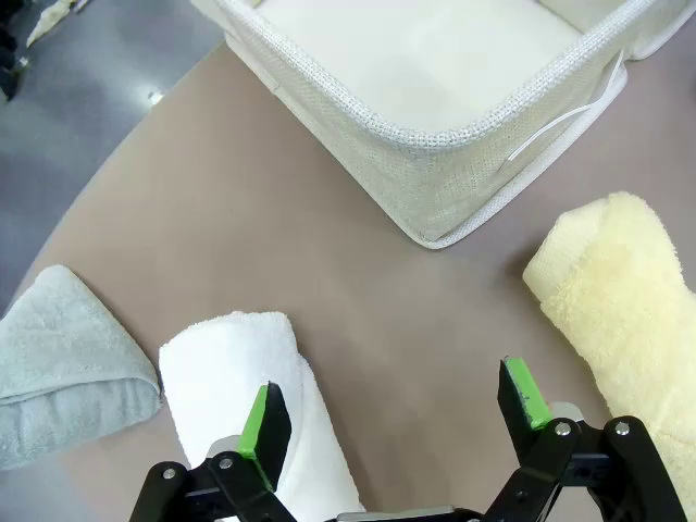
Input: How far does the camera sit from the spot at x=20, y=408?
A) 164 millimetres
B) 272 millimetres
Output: A
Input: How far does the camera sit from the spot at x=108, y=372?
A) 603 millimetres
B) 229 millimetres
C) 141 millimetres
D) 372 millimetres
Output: B
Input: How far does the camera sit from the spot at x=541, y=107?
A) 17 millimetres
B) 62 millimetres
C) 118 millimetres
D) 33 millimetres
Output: C
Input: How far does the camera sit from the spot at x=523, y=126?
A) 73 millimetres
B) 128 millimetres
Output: B
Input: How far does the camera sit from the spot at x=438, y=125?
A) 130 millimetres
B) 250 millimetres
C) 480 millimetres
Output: B
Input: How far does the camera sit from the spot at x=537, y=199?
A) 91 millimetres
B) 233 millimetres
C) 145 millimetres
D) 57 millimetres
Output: B
